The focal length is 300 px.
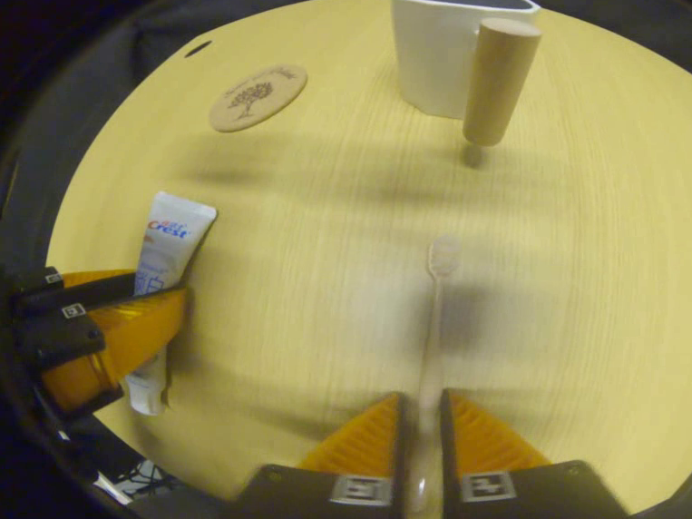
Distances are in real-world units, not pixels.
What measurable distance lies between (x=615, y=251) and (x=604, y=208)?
31mm

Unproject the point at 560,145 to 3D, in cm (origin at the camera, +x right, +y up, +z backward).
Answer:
(12.7, 8.7, -13.4)

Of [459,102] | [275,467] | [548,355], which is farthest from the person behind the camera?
[459,102]

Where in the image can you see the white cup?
[439,46]

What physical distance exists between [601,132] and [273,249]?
0.237 metres

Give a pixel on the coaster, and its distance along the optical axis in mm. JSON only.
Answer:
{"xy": [257, 98], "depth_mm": 201}

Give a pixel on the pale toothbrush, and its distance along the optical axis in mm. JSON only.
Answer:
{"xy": [435, 309], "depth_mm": 135}

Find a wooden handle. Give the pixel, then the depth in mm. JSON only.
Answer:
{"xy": [496, 82], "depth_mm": 84}

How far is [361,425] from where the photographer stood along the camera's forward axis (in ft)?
0.341

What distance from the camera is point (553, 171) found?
13.3 cm

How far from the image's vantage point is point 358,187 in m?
0.160

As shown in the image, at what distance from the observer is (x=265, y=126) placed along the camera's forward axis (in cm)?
19.1

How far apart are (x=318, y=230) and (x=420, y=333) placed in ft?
0.268

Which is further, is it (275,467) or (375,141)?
(375,141)

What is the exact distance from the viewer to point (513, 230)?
13.3cm

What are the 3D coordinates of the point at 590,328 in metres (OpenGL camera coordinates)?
(0.127, -0.040, -0.109)

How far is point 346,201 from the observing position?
0.524ft

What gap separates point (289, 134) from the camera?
183mm

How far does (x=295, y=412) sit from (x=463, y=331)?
4.21 inches

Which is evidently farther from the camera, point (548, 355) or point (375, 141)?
point (375, 141)

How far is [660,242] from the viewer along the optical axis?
10.2 cm
